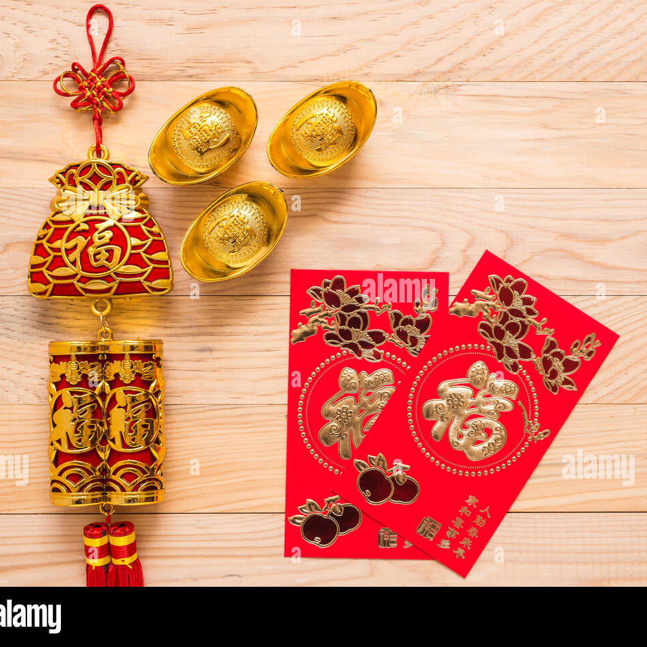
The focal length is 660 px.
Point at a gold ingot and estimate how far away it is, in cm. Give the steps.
Pixel: (235, 233)
Edges: (187, 272), (281, 192)
Size in pixels = √((281 - 187)² + (272 - 192)²) = 123 px
Actual size ≈ 7.2 cm
Depth = focal length · actual size / size in pixels = 660 · 7.2 / 123 = 38.6 cm
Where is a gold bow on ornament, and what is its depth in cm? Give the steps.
Pixel: (97, 199)
Edges: (56, 202), (138, 199)
Size in pixels = √((138 - 56)² + (202 - 199)²) = 82 px
Actual size ≈ 4.7 cm
Depth = focal length · actual size / size in pixels = 660 · 4.7 / 82 = 37.8 cm
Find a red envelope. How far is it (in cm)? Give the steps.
Pixel: (475, 413)
Edges: (398, 532), (551, 294)
Size in pixels = √((551 - 398)² + (532 - 294)²) = 283 px
Actual size ≈ 17.0 cm
Depth = focal length · actual size / size in pixels = 660 · 17.0 / 283 = 39.6 cm
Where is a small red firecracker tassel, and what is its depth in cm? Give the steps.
Pixel: (124, 556)
Edges: (120, 521), (126, 585)
Size in pixels = √((126 - 120)² + (585 - 521)²) = 64 px
Actual size ≈ 3.7 cm
Depth = focal length · actual size / size in pixels = 660 · 3.7 / 64 = 38.2 cm
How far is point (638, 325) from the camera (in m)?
0.40
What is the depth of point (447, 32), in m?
0.40
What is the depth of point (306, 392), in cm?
39.4
